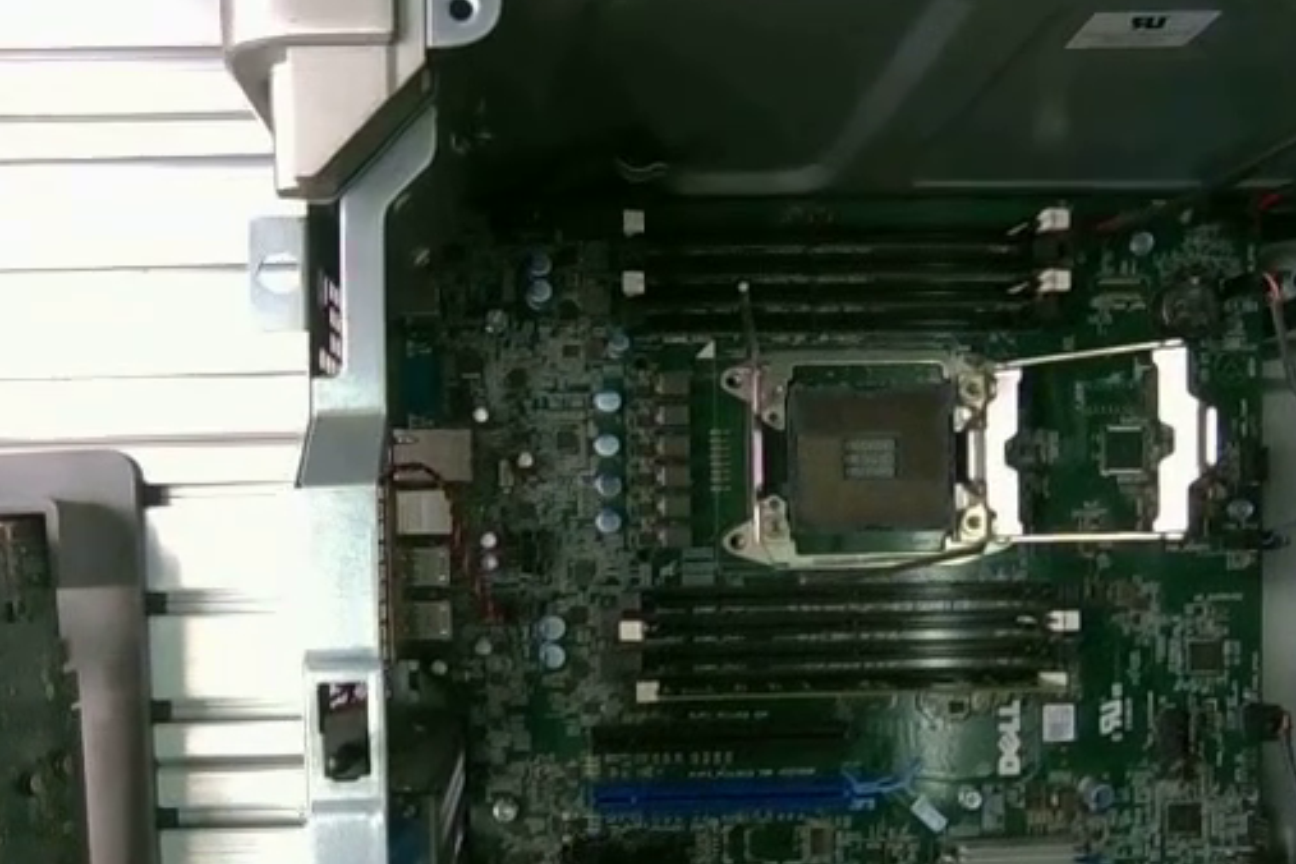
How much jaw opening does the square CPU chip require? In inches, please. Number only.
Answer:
2.3
